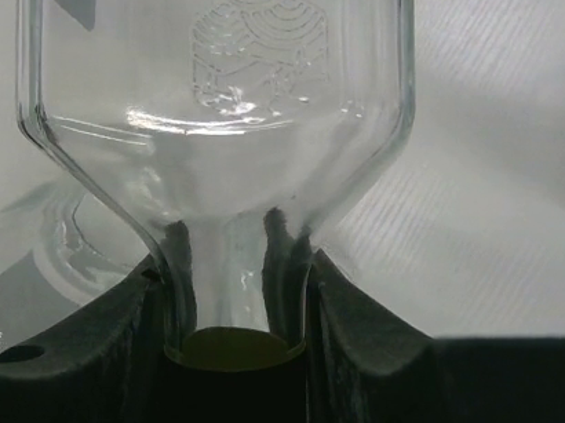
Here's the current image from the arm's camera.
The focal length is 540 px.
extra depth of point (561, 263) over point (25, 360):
0.261 m
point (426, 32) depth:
0.286 m
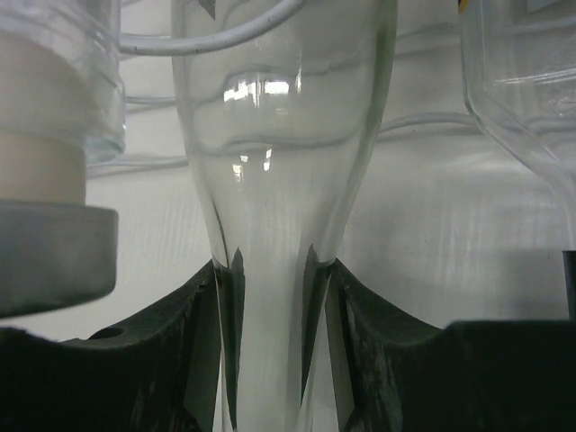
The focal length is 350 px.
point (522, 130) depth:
0.149 m
